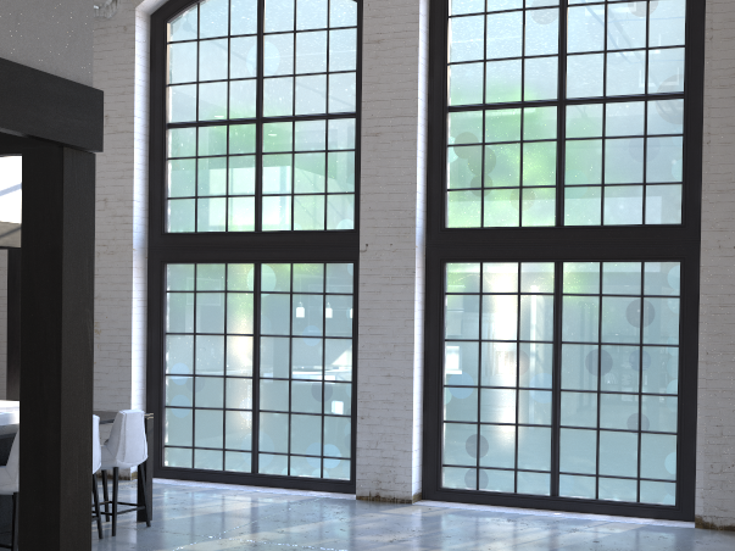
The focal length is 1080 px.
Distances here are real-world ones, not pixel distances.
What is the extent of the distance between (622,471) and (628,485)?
0.44ft

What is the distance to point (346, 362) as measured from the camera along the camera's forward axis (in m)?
10.3

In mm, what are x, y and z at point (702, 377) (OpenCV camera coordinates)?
(2736, 830, 8748)

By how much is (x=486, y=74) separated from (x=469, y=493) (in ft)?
12.5

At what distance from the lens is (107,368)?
10992mm

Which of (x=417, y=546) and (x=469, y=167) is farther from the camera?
(x=469, y=167)

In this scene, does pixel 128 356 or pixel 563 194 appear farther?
pixel 128 356

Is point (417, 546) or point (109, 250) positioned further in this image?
point (109, 250)

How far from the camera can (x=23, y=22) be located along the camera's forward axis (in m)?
3.16

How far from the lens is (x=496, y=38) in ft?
32.4

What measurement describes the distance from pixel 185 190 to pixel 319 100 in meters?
1.71

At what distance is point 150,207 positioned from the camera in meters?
11.2

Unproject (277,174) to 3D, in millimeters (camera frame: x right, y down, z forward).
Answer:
(-883, -983, 10692)

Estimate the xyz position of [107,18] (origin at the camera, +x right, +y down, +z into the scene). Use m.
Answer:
(-2.62, -2.59, 11.14)

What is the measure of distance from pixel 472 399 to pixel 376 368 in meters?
0.92

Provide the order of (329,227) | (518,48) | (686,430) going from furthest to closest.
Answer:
(329,227)
(518,48)
(686,430)

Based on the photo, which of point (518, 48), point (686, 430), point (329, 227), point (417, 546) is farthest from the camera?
point (329, 227)

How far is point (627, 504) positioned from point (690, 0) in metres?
4.30

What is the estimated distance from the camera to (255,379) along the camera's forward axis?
10.7 metres

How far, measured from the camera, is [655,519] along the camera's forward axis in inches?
357

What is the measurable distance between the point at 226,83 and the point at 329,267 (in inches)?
85.8

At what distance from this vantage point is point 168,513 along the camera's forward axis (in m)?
9.04

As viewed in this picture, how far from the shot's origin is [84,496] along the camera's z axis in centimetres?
338
